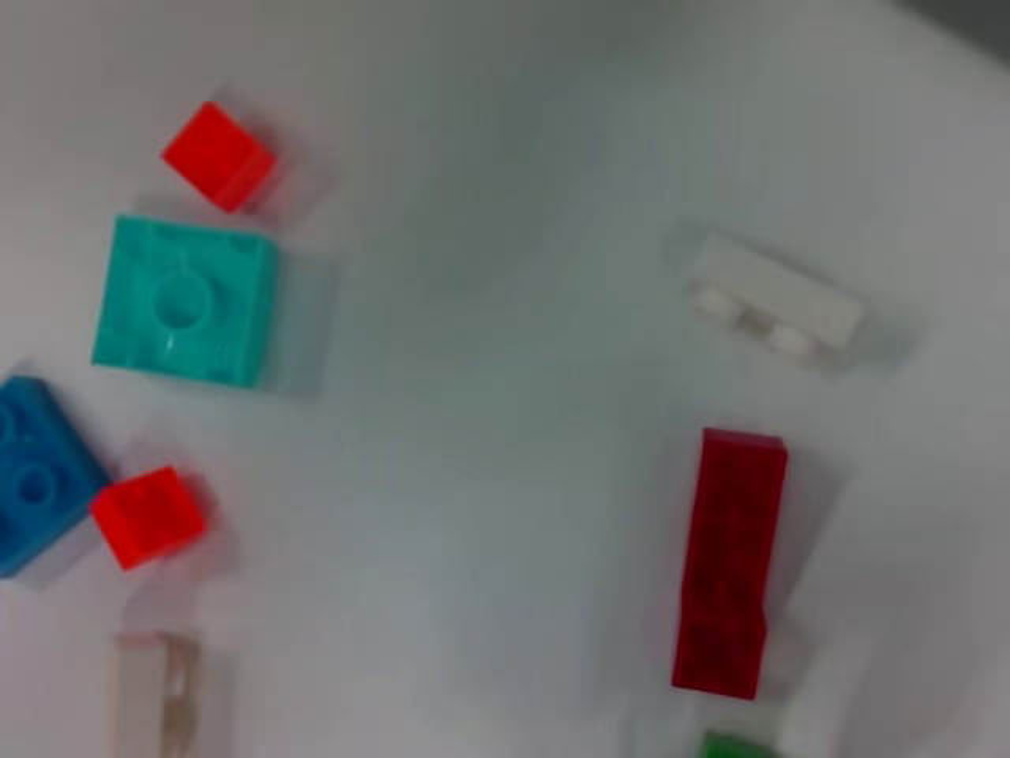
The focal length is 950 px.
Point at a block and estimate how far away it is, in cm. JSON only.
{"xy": [187, 303], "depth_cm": 19.8}
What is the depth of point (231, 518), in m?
0.201
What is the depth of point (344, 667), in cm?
19.6
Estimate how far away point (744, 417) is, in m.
0.191
